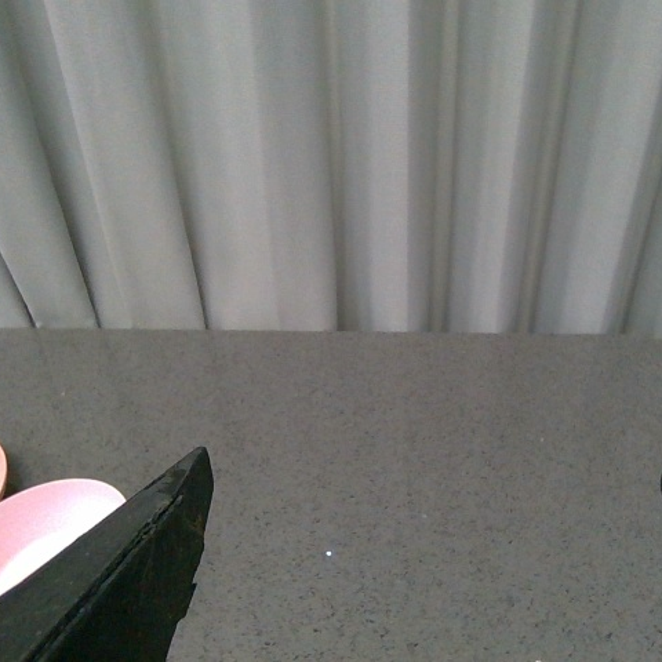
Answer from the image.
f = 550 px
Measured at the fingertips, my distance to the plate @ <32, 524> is 17.3 inches.
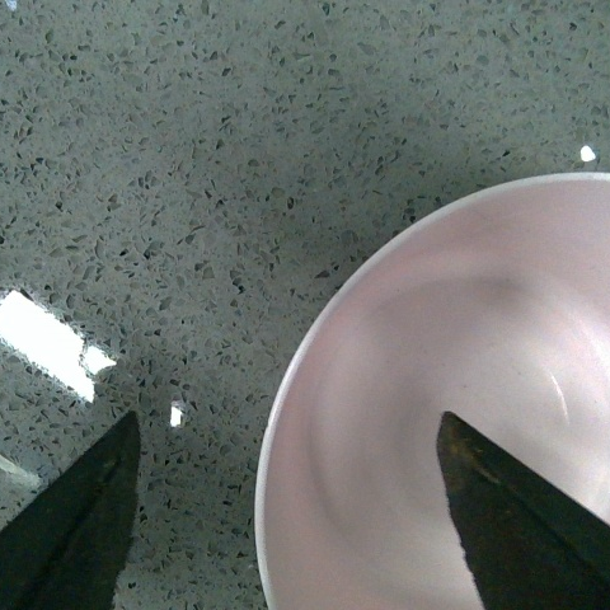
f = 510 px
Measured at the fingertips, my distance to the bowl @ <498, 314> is 2.9 inches.
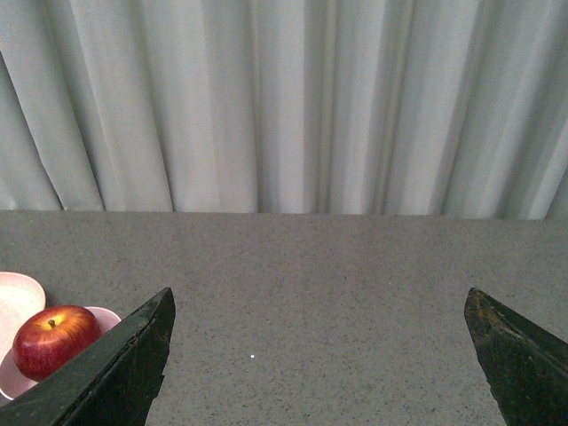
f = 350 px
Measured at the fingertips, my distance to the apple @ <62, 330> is 13.9 inches.
